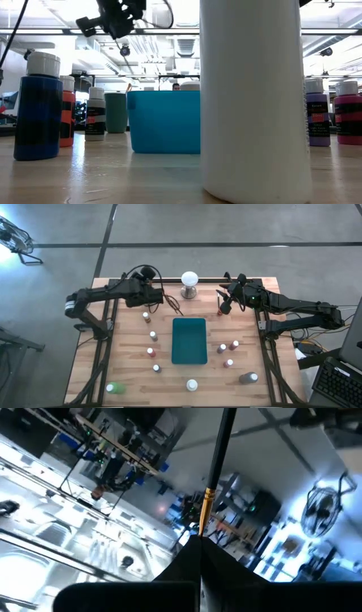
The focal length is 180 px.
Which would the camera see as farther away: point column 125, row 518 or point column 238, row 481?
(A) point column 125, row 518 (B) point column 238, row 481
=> A
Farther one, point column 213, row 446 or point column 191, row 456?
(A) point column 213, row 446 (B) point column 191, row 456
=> B
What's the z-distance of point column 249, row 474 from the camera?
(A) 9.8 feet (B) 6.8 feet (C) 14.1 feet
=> A
